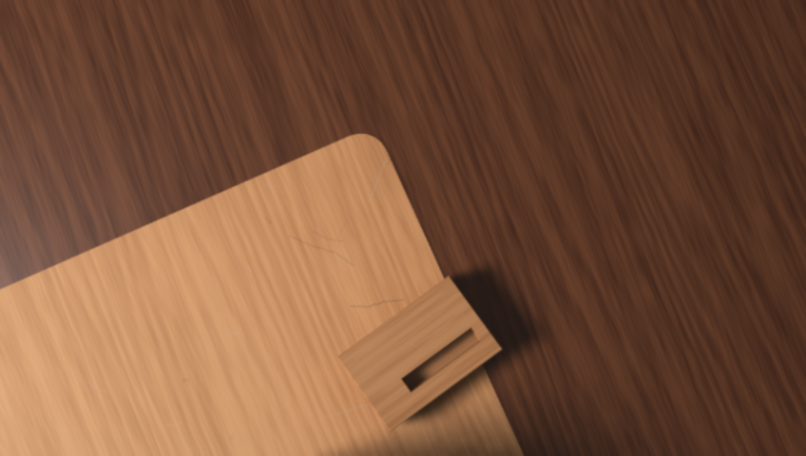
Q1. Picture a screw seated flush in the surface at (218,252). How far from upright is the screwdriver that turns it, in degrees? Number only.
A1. 0

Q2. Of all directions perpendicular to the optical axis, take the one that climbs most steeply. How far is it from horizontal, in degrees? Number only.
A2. 5

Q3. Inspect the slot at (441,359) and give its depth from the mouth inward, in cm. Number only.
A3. 1.2

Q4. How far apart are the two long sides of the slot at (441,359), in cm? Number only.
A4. 0.8

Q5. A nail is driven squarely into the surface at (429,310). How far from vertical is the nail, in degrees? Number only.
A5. 0

